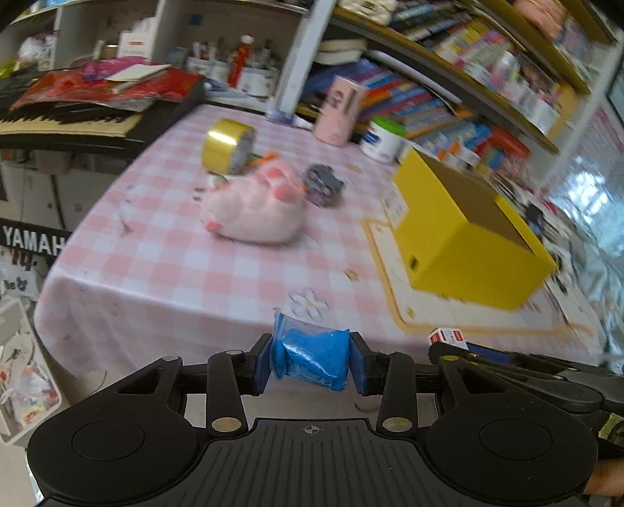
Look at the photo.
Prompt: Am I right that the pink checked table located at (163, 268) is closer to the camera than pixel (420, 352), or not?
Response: Yes.

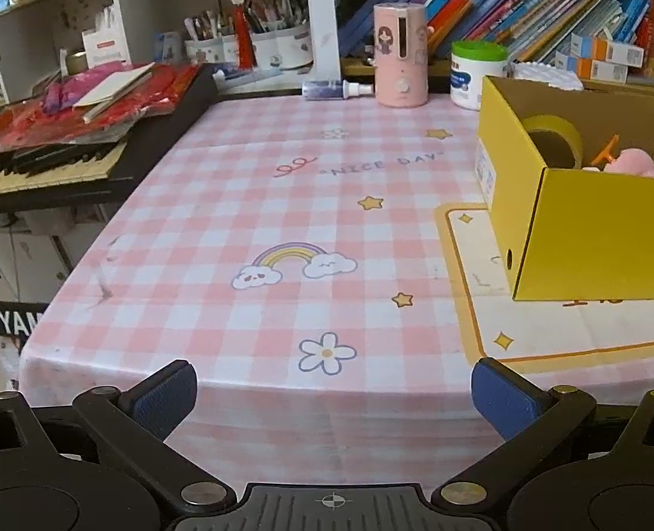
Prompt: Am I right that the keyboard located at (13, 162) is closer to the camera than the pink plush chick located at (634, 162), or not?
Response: No.

